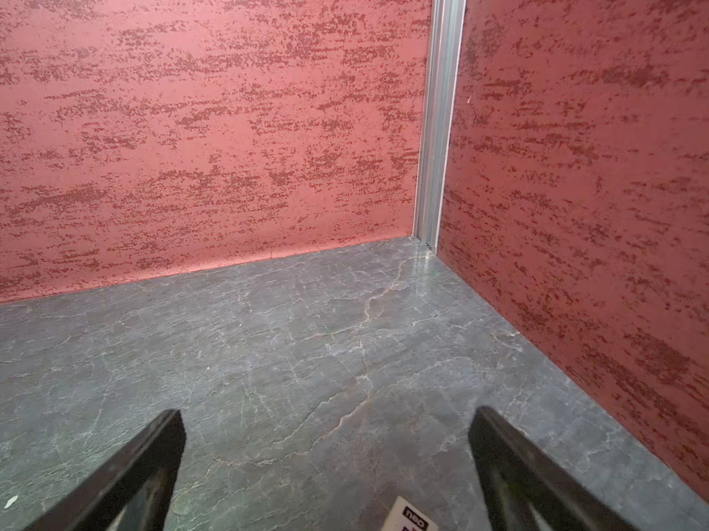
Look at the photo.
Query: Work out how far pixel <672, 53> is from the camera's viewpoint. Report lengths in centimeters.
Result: ~23.1 cm
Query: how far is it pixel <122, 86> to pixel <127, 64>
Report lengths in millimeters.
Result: ~25 mm
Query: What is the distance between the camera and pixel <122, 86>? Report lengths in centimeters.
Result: ~33.5 cm
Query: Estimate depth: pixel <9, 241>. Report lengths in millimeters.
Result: ~368 mm
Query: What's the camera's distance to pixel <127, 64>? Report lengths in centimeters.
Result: ~32.8 cm
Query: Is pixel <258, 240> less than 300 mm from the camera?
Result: nope
